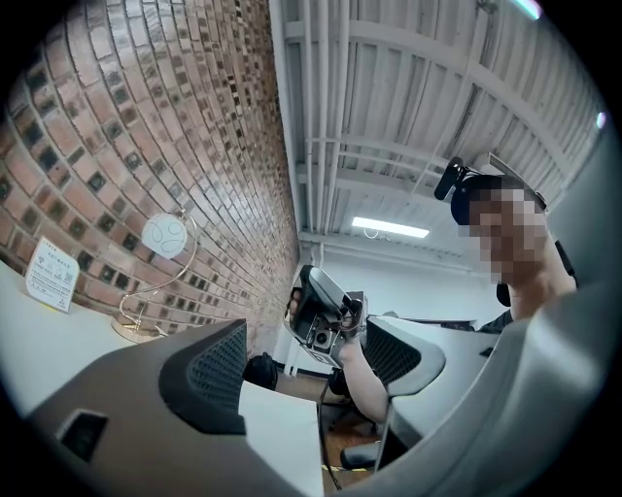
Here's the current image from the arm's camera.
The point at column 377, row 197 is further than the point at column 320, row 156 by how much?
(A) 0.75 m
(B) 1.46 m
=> A
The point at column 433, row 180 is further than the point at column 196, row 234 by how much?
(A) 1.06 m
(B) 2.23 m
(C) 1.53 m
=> A
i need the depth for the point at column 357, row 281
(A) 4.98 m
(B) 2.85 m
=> B
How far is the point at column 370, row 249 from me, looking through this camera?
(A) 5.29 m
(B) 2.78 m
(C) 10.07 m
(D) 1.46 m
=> B
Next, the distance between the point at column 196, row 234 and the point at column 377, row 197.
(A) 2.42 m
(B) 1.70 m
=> A
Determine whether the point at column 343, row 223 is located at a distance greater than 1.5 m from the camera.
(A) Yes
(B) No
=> A
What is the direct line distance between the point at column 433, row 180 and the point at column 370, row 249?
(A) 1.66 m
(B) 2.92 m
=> A
